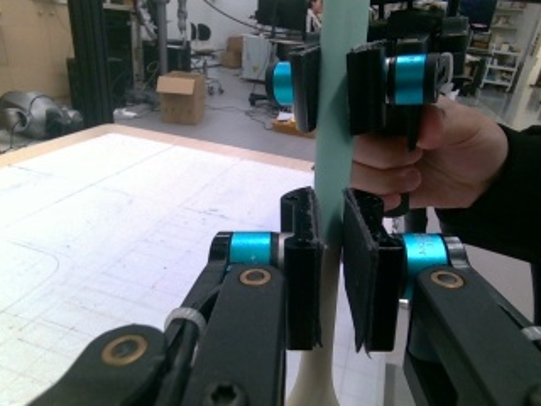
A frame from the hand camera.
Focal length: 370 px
So how far away from us is point (528, 366) in this picture? In inches, please.
Approximately 1.8 in.
Depth ordering question: point (430, 300) in front of point (117, 112) relative to the camera?
Yes.
How distant is point (347, 117) from point (430, 300)? In inches, please.
Approximately 2.1 in.
Point (347, 117): more than 7 in from the lens or not?
No.
What's the depth to point (166, 181)? In inches, please.
Approximately 19.9 in.
What distance separates point (49, 61) from the camera? In inches, please.
Approximately 111.3 in.
What's the camera's distance to point (313, 298)? In inches, please.
Approximately 3.0 in.
